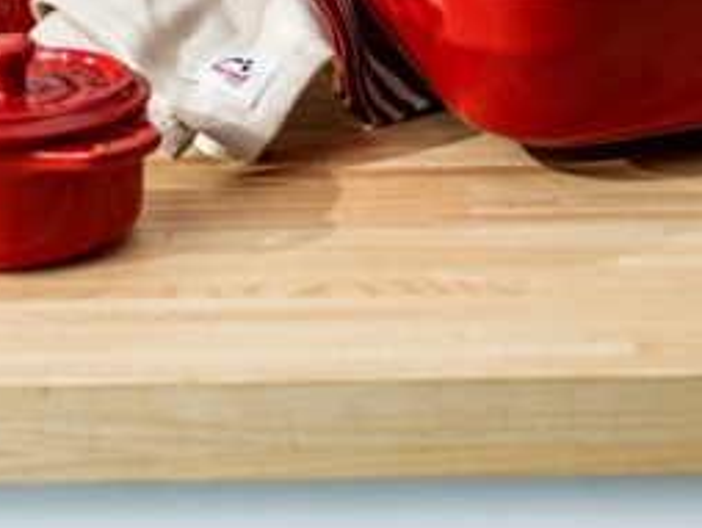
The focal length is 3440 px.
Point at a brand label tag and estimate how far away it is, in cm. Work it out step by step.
Pixel: (236, 76)
Opposite edges: (183, 78), (277, 70)
Size in pixels = √((277 − 183)² + (78 − 70)²) = 94 px
Actual size ≈ 3.8 cm
Depth = focal length × actual size / size in pixels = 3440 × 3.8 / 94 = 139.1 cm
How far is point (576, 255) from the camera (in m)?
1.274
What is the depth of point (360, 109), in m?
1.414
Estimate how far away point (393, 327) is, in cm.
121.3
